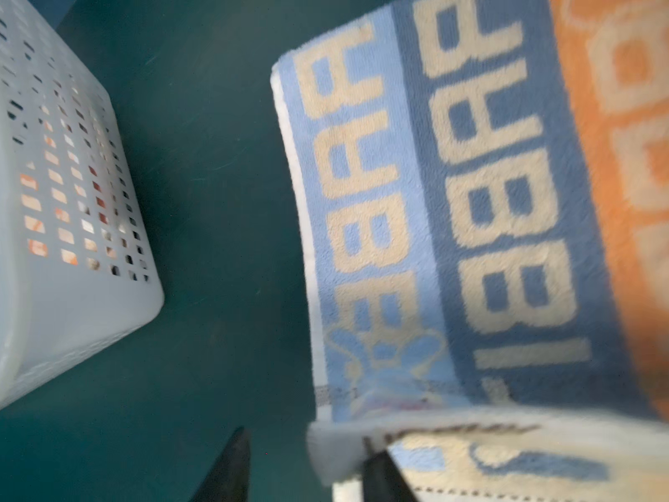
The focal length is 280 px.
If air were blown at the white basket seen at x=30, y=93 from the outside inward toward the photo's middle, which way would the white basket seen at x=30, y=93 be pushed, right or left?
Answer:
right
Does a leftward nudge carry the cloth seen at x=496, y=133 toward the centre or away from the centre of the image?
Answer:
toward the centre
